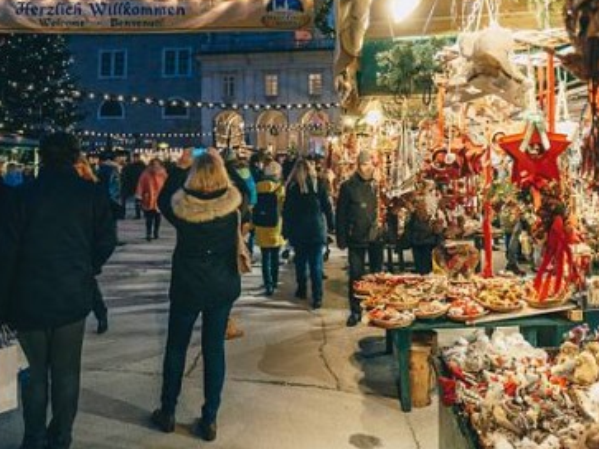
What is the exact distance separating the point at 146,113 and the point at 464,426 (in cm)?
4278

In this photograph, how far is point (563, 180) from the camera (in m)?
3.40

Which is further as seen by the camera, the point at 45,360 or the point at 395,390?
the point at 395,390

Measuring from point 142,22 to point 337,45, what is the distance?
492cm

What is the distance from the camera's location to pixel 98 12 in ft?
32.6

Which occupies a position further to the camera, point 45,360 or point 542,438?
point 45,360

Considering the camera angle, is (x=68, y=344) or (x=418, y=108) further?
(x=418, y=108)

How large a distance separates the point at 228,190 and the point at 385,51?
365 cm

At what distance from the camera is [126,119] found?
146 feet

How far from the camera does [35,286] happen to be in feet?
13.4

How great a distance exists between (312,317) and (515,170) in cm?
502

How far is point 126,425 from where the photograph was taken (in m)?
4.94

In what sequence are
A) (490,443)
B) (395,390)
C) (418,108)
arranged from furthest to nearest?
(418,108) > (395,390) > (490,443)

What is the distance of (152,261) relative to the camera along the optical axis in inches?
477

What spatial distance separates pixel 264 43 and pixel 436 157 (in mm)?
34900

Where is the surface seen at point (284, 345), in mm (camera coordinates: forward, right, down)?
(6752, -120, 1185)

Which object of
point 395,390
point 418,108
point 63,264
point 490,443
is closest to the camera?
point 490,443

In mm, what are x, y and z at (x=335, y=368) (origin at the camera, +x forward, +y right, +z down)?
(6043, 358, 1274)

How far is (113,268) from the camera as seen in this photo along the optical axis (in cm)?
1139

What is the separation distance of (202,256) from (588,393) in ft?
8.77

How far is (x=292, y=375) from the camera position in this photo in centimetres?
591

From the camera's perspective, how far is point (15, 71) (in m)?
24.4

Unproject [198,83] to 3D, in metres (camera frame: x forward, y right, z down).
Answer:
(43.33, -6.80, -9.81)
